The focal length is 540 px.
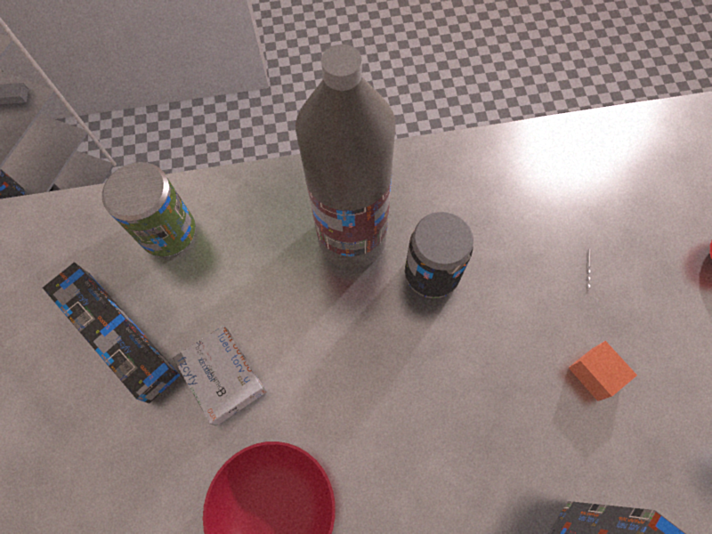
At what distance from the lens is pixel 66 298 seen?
0.623 m

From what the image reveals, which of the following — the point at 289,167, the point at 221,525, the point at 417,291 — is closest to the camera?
the point at 221,525

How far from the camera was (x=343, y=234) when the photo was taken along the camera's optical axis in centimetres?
58.1

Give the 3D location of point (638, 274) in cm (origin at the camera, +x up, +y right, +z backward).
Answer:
(-0.9, 34.7, -66.2)

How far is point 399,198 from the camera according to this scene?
707mm

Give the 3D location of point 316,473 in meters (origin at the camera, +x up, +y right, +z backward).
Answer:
(-0.215, -0.041, -0.562)

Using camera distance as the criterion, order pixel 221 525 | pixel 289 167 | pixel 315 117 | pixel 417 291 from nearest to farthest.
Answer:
pixel 315 117 < pixel 221 525 < pixel 417 291 < pixel 289 167

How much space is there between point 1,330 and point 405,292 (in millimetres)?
491

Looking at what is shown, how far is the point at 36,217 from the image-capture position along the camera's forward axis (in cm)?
70.7

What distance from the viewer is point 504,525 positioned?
0.563m

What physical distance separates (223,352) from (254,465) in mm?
126

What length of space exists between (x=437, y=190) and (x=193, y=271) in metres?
0.330

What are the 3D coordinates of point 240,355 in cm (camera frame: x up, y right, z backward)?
(-10.0, -13.0, -60.6)

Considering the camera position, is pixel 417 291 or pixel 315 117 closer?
pixel 315 117

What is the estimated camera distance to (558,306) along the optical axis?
2.129ft

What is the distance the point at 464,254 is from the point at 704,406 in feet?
1.074

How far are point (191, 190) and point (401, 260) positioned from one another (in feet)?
0.966

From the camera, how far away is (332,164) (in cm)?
45.5

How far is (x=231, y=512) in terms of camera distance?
0.563 m

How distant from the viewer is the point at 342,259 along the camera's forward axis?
0.649 m

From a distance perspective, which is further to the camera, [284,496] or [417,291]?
[417,291]

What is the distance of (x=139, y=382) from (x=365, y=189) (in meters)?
0.326

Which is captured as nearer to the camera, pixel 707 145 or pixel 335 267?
pixel 335 267
